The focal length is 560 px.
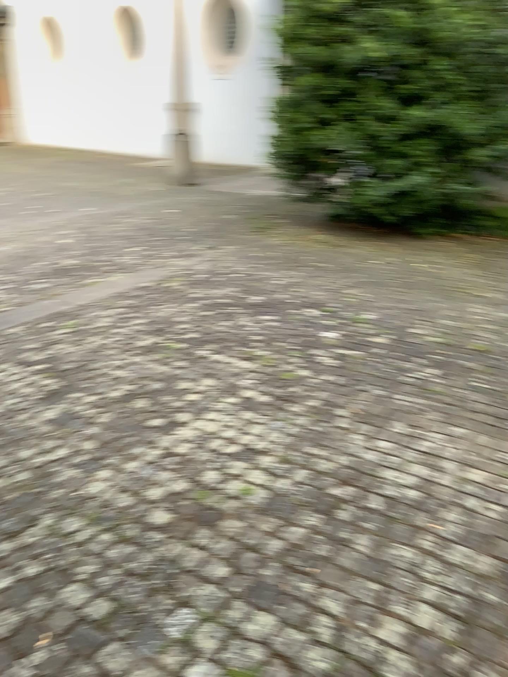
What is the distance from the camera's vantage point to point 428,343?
3781 millimetres

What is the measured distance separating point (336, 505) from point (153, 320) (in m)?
2.41

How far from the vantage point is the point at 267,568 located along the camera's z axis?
6.29ft

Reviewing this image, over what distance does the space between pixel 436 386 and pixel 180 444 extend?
1.50 meters

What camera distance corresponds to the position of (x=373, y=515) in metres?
2.16

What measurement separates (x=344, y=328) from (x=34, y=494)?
2.44 metres

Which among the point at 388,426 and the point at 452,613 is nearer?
the point at 452,613

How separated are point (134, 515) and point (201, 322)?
2152 millimetres

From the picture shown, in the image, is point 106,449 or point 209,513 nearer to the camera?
point 209,513

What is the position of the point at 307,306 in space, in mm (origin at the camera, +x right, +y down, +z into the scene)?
(416, -239, 4520)

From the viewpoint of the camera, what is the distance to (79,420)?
2.87 metres

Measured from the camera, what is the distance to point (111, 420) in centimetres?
287

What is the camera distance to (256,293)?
191 inches

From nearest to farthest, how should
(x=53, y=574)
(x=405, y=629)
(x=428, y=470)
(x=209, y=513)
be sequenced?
(x=405, y=629) → (x=53, y=574) → (x=209, y=513) → (x=428, y=470)

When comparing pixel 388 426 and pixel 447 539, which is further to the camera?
pixel 388 426

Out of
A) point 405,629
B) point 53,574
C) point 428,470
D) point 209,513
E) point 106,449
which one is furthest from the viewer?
point 106,449

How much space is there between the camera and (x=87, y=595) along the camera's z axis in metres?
1.82

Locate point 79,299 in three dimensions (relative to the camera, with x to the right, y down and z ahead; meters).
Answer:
(-1.46, -0.31, 4.69)

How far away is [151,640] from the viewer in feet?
5.41

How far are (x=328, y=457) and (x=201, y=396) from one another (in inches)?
34.5

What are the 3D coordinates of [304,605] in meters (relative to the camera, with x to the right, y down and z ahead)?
(0.15, 0.84, 1.76)

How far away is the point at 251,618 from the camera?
1721 millimetres

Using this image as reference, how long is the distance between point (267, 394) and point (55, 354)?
4.85ft
